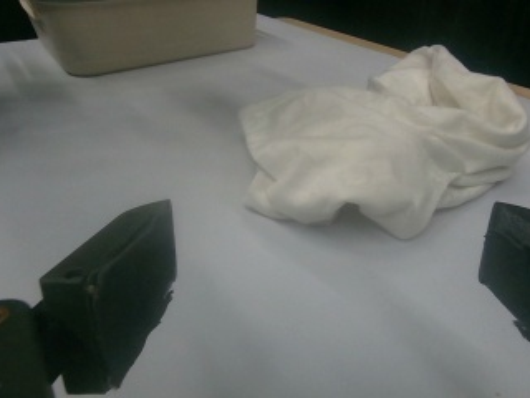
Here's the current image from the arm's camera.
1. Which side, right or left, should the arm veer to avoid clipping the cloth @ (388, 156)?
left
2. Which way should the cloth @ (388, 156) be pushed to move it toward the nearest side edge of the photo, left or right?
right
